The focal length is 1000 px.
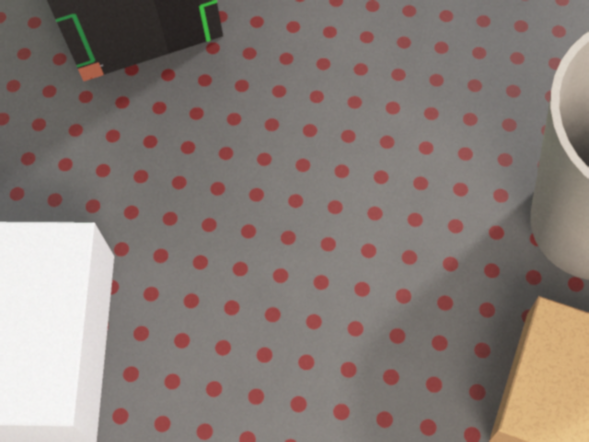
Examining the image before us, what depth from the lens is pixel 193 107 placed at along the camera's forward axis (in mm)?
491

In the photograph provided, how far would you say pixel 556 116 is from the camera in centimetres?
36.1

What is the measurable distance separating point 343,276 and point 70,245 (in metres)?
0.12

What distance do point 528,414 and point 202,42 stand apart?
24.2cm

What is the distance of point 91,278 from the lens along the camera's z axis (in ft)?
1.38

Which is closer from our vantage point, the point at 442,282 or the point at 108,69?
the point at 442,282

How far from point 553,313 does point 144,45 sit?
9.14 inches

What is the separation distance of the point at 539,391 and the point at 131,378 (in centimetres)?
17.6

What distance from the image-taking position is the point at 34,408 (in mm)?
394

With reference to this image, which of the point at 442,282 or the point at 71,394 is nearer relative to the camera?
the point at 71,394

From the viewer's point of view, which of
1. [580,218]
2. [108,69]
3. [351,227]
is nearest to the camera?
[580,218]

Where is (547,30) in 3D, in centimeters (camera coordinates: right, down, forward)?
(12.7, -9.5, 50.0)

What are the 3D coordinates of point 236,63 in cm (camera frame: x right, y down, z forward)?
(-2.9, -7.9, 50.0)

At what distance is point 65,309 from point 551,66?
26.2 centimetres

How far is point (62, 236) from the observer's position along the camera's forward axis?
42.1cm

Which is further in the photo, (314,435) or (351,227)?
(351,227)

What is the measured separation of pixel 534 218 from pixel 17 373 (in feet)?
0.76

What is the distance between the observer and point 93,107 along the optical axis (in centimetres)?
49.3

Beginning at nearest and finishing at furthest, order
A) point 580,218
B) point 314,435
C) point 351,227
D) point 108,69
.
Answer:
point 580,218, point 314,435, point 351,227, point 108,69

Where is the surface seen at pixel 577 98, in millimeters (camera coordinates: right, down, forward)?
(116, -50, 407)

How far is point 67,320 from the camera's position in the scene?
407 mm

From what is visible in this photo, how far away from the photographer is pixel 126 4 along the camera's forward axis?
1.493 feet

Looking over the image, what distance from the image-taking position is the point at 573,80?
0.39 m
